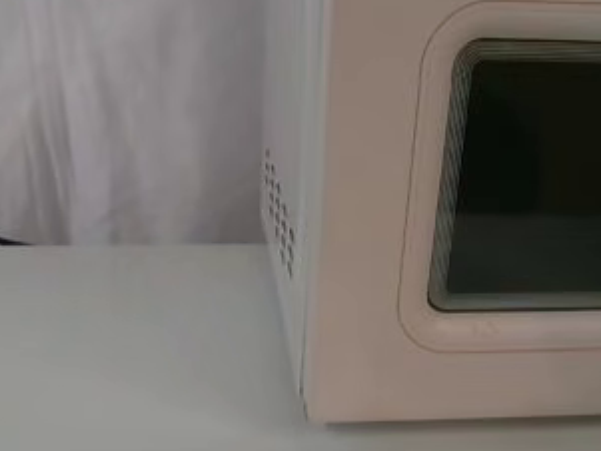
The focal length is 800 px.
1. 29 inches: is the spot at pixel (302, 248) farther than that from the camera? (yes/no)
No
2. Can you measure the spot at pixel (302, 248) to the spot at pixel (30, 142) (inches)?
14.7 inches
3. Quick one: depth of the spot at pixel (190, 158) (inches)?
26.4 inches
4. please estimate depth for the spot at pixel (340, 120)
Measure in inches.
12.8 inches
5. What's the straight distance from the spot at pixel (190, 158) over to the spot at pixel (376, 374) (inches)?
13.6 inches
